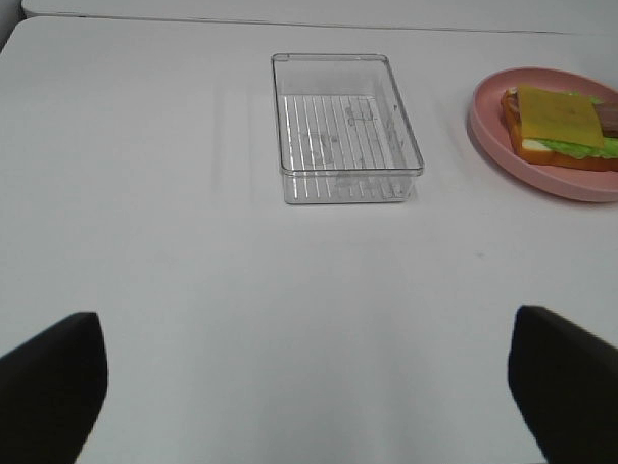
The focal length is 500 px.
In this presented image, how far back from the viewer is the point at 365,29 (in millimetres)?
696

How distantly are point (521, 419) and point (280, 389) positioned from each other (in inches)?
6.86

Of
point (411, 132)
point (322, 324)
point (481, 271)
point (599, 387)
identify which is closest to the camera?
point (599, 387)

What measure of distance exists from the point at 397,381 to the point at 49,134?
416mm

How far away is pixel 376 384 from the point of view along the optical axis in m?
0.38

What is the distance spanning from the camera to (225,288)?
419 millimetres

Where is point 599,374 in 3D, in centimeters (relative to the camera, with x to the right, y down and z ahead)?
(5.1, 2.5, 9.1)

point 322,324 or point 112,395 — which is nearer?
point 112,395

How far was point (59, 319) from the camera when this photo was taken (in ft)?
1.28

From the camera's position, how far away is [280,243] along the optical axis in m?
0.45

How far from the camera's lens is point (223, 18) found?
684mm

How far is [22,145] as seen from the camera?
50.5cm

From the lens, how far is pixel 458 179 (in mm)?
522

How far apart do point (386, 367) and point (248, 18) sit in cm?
51.8

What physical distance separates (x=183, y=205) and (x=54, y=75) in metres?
0.26

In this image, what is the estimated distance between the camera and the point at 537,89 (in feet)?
1.92

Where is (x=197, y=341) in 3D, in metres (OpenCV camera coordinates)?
(-0.085, 0.083, 0.389)

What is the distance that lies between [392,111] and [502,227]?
16.6 cm

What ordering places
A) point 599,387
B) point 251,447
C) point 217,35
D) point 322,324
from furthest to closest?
point 217,35 > point 322,324 > point 251,447 > point 599,387

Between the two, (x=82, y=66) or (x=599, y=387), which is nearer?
(x=599, y=387)

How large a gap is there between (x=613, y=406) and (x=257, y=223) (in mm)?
393

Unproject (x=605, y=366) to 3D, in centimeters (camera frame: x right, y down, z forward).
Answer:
(5.2, 2.4, 9.1)

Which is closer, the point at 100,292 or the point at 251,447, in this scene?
the point at 251,447
